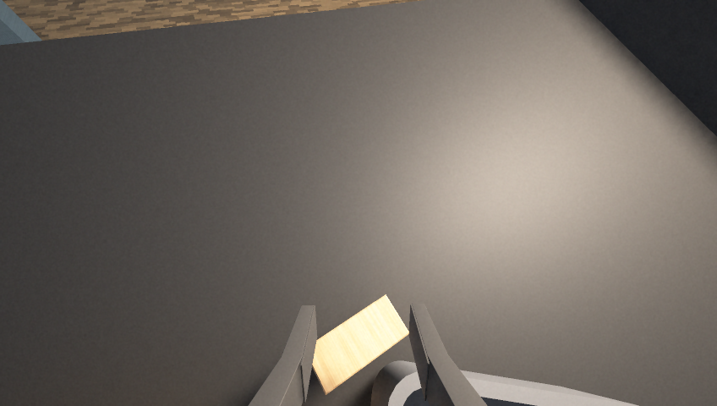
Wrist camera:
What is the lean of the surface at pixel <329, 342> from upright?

90 deg

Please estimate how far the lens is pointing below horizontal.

65 deg

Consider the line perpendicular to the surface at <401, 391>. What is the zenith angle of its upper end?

0 deg

